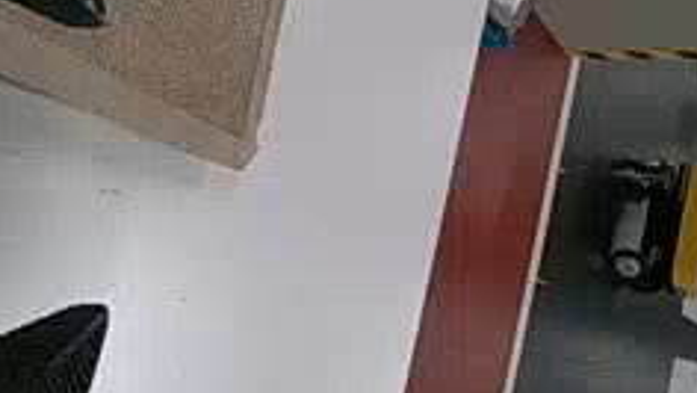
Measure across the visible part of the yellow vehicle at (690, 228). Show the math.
True span ≈ 70.9 cm
Edges: (686, 292), (695, 166)
Span in the image = sqrt((695 - 686)^2 + (292 - 166)^2) = 126 px
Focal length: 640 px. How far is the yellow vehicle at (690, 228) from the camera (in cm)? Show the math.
Depth = focal length * true span / span in the image = 640 * 70.9 / 126 = 360.1 cm
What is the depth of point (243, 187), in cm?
32.6
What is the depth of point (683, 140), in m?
5.05
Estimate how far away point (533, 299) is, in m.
2.91
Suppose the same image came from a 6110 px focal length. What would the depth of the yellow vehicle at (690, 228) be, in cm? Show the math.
Depth = focal length * true span / span in the image = 6110 * 70.9 / 126 = 3438.1 cm
